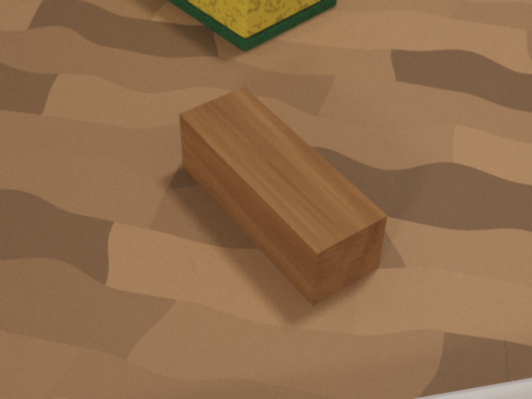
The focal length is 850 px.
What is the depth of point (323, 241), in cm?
25.2
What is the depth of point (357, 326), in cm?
26.1
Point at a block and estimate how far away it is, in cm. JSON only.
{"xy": [282, 194], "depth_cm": 26.6}
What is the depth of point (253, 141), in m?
0.283
